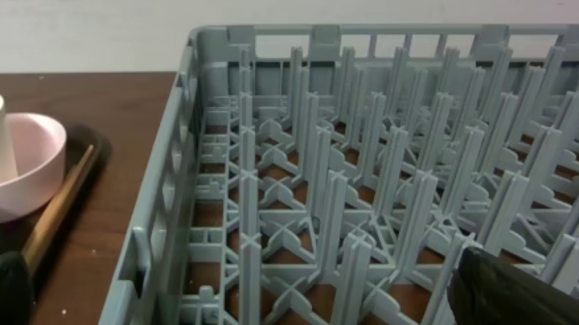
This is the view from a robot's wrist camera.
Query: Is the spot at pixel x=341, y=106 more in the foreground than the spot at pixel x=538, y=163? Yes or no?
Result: no
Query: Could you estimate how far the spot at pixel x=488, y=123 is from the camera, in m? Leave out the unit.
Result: 0.493
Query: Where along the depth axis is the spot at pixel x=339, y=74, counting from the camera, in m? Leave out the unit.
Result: 0.497
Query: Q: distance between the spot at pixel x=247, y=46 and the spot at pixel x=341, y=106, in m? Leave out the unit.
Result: 0.125
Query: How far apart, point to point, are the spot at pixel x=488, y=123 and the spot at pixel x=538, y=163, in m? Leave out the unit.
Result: 0.124
